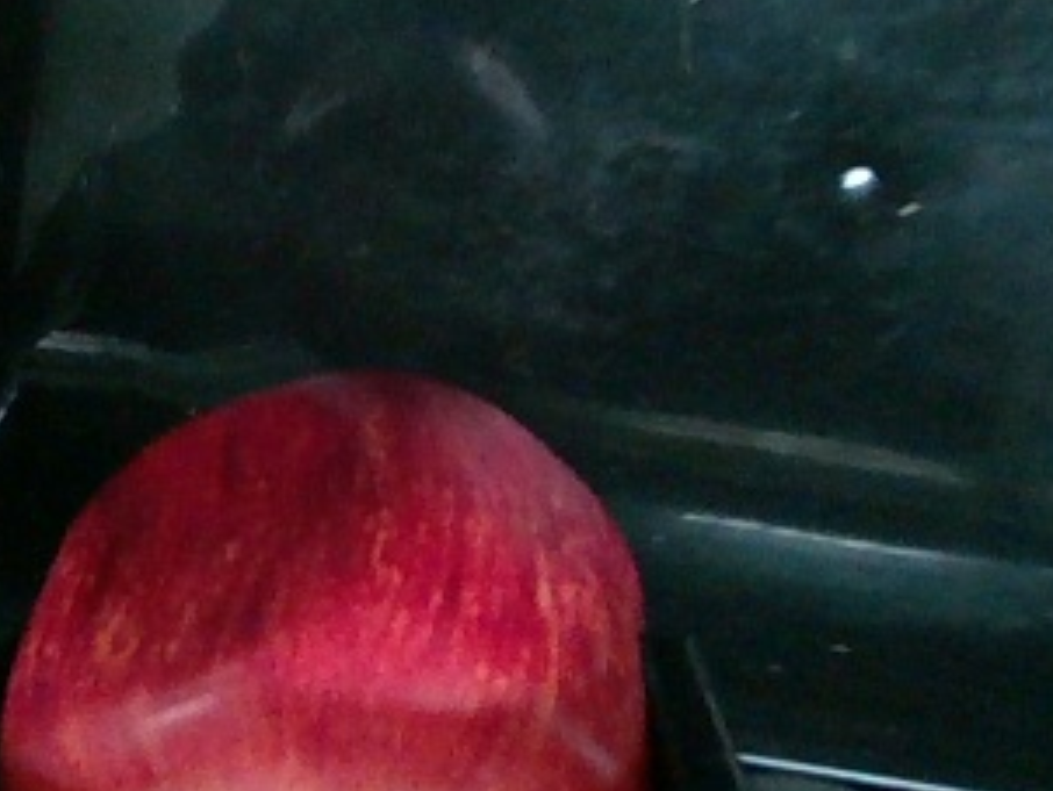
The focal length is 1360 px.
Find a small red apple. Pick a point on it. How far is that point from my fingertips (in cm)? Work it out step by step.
Where the fingertips would meet: pixel (348, 738), depth ≈ 16.4 cm
Small red apple: pixel (326, 719), depth ≈ 11.7 cm
Ahead = object depth − fingertip depth = 11.7 − 16.4 = -4.7 cm
Right of the fingertips ≈ 0.1 cm
Down from the fingertips ≈ -2.0 cm
Distance = √(ahead² + right² + down²) = √((-4.7)² + 0.1² + (-2.0)²) = 5.1 cm
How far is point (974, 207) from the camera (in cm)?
20.8
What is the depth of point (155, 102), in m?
0.207
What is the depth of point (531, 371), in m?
0.222
